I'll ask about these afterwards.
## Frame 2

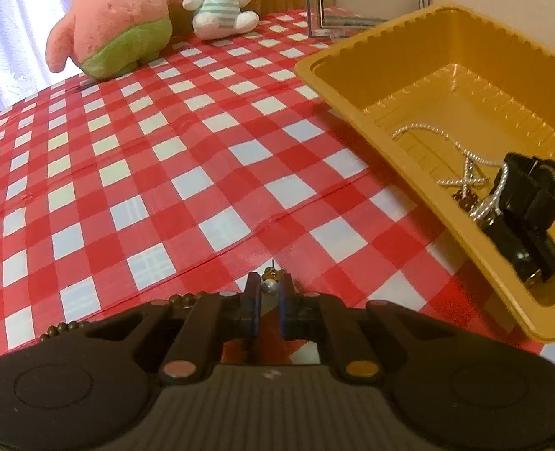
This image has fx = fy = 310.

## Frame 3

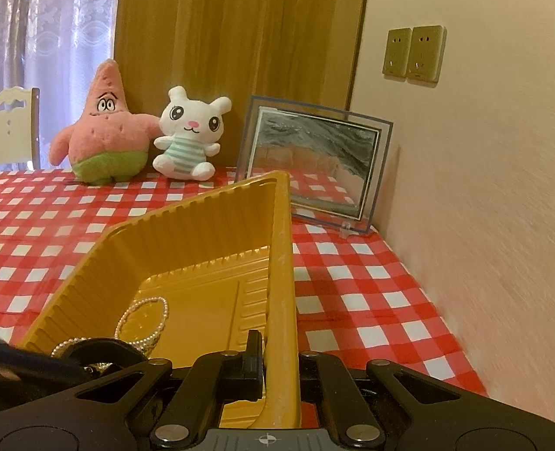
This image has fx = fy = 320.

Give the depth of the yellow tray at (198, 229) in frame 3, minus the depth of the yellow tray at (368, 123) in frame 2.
5.0 inches.
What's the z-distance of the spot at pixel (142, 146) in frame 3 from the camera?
21.9 inches.
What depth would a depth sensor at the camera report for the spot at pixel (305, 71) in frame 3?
24.2 inches.
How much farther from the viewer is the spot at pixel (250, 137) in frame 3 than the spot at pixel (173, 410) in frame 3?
16.7 inches.
